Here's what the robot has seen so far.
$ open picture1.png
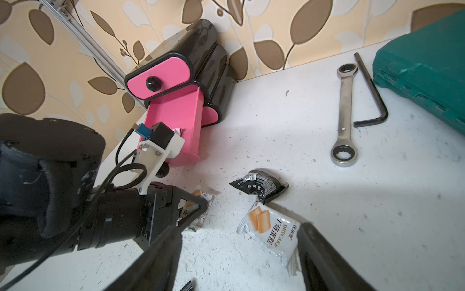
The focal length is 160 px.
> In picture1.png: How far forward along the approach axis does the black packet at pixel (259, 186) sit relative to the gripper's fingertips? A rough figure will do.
Roughly 130 millimeters.
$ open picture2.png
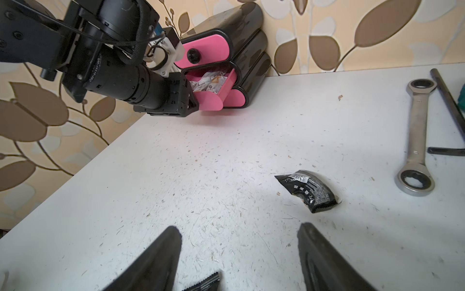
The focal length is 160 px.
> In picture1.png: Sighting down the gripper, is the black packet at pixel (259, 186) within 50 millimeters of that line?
No.
